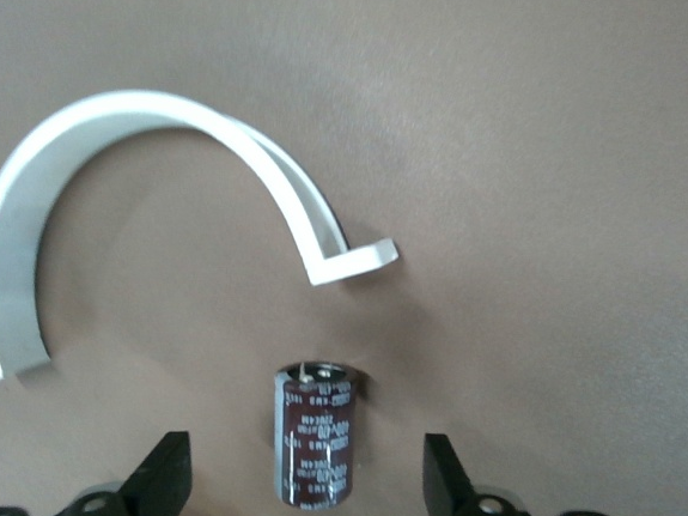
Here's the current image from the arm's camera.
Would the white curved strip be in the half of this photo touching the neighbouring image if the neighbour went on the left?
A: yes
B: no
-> A
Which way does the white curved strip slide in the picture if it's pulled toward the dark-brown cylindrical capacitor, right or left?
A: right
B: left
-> A
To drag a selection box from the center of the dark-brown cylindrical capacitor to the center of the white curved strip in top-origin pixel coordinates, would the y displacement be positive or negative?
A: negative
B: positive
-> A
